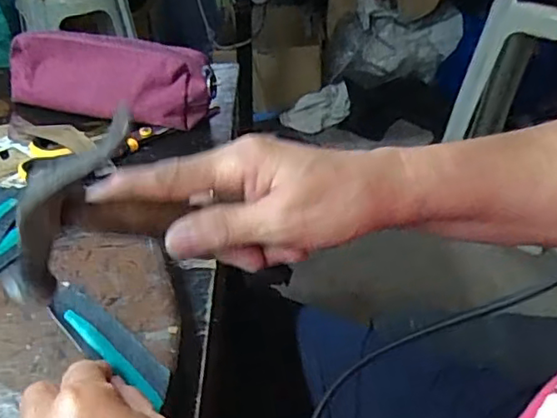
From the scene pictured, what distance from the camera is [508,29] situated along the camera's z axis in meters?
1.284

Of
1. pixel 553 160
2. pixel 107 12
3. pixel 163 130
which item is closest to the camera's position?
pixel 553 160

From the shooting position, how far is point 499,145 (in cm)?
34.0

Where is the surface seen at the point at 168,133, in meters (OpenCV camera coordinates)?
(-0.108, -0.073, 0.567)

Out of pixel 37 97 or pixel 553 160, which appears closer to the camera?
pixel 553 160

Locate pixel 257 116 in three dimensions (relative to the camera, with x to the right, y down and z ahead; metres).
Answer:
(-0.074, -0.293, 1.910)

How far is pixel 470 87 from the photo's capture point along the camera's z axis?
1.393 metres

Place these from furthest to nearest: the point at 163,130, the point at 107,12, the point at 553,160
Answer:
the point at 107,12, the point at 163,130, the point at 553,160

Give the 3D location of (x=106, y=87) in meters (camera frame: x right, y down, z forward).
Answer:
(-0.168, -0.119, 0.561)

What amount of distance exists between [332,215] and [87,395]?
142 millimetres

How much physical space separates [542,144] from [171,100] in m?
0.328

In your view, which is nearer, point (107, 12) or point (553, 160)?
point (553, 160)

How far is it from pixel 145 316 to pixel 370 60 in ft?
5.596

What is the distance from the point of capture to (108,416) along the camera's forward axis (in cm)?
23.7

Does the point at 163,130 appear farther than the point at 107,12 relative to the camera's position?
No

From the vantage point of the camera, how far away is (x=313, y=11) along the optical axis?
6.801 feet

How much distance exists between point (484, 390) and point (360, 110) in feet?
4.904

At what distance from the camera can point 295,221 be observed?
0.294 metres

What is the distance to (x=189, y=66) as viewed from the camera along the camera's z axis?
549mm

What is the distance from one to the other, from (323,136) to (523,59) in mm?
587

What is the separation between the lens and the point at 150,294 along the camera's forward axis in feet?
1.248

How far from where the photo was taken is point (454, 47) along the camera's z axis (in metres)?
1.909

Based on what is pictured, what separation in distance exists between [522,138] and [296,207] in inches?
5.47
